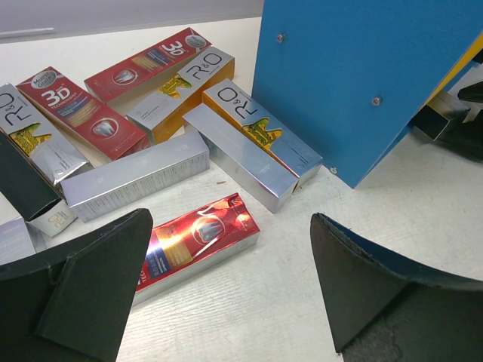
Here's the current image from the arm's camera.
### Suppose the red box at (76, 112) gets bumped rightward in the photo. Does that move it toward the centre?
Yes

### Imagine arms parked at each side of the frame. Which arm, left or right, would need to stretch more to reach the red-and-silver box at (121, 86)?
Right

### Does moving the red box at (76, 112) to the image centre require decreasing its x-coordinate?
No

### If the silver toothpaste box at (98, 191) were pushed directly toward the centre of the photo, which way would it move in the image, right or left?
Right

